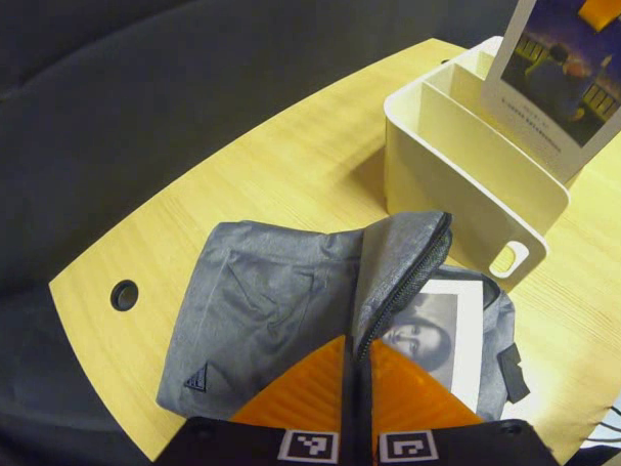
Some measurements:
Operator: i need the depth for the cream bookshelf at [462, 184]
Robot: 30.1 centimetres, roughly.
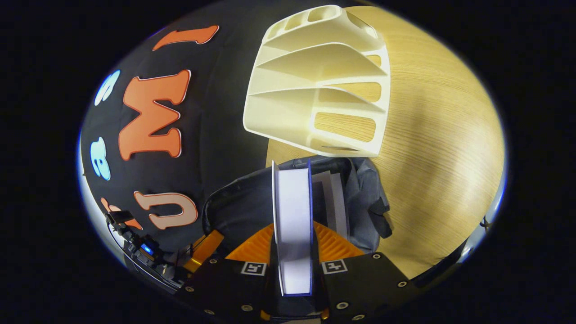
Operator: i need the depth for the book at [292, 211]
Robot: 11.6 centimetres, roughly.
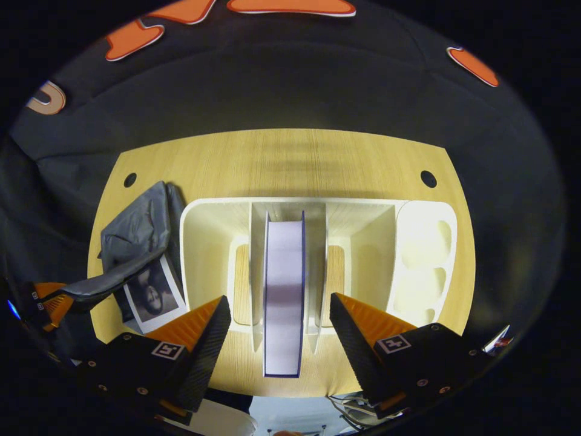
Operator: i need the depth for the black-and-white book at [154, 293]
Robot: 30.1 centimetres, roughly.
